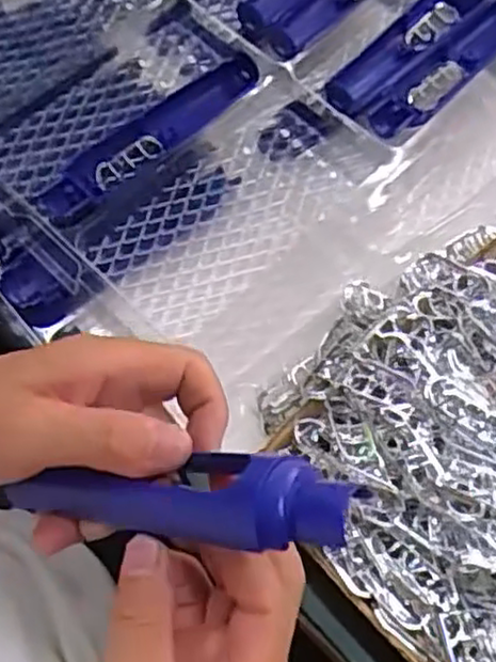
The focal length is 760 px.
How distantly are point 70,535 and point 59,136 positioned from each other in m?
0.300

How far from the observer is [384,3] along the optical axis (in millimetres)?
581

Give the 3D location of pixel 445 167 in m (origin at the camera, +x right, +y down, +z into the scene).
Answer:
(0.136, -0.113, 0.529)

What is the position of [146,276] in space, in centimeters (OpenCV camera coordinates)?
(-6.5, -3.5, 48.7)

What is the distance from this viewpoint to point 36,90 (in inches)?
21.06

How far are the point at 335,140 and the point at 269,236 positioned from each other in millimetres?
96

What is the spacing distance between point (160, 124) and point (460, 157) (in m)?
0.208

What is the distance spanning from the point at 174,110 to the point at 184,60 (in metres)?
0.060

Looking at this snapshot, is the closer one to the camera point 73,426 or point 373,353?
point 73,426

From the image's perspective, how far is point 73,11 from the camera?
1.842 feet

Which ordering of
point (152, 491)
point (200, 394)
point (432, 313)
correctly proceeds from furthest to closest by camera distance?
point (432, 313), point (200, 394), point (152, 491)

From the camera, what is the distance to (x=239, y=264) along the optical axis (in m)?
0.498

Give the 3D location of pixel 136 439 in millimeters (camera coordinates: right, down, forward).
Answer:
(-43, 41, 290)

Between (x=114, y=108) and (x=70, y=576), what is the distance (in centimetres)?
32.5

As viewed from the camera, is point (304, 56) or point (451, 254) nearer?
point (451, 254)

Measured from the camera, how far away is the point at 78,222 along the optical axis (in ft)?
1.585

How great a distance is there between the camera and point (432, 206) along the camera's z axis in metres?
0.531

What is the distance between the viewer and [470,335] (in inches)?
17.43

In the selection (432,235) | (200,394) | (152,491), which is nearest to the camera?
(152,491)

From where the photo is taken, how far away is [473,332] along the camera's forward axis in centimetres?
44.3

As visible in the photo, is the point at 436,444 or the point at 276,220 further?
the point at 276,220

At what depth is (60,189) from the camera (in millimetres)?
487

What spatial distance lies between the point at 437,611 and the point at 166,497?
178 mm
